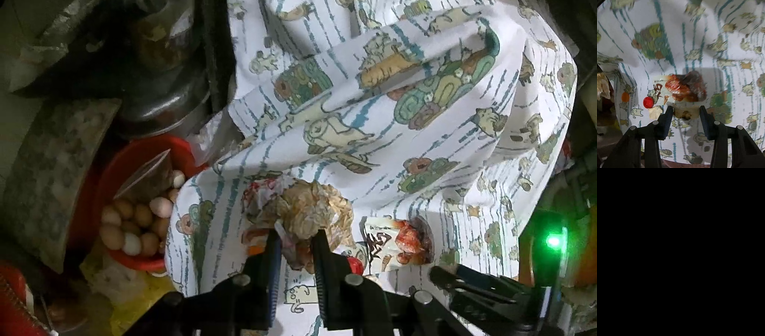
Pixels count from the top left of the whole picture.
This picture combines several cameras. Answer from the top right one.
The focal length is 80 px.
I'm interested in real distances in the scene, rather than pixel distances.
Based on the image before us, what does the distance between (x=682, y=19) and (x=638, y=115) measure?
9.30 inches

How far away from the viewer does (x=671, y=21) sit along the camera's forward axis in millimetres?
79

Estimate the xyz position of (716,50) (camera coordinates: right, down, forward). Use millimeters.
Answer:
(64, -62, 127)

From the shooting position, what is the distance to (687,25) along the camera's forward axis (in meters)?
0.09

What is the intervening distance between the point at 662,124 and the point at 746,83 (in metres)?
0.20

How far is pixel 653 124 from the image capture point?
0.07m

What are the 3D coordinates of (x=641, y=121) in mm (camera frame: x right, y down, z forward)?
(-110, 100, 181)

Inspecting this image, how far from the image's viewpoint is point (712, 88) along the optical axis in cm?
16.5

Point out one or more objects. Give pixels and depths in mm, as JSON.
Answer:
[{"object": "red snack wrapper", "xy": [685, 89], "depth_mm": 162}, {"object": "smaller paper scrap", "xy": [655, 112], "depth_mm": 176}, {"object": "red bottle cap", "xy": [648, 103], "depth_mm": 183}, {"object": "cloth", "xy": [698, 38], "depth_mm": 110}, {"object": "torn beige paper scrap", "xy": [686, 113], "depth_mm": 120}]

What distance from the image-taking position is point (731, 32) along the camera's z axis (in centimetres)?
11.5

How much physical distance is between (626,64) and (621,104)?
140mm

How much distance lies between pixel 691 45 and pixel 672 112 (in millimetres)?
121

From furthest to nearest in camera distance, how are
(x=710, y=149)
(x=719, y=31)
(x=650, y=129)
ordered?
(x=710, y=149)
(x=719, y=31)
(x=650, y=129)

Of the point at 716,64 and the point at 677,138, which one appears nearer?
the point at 677,138

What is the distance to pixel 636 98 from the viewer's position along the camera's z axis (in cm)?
20.3

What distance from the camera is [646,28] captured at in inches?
3.13

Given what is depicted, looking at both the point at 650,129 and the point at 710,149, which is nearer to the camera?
the point at 650,129

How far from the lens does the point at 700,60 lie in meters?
0.18
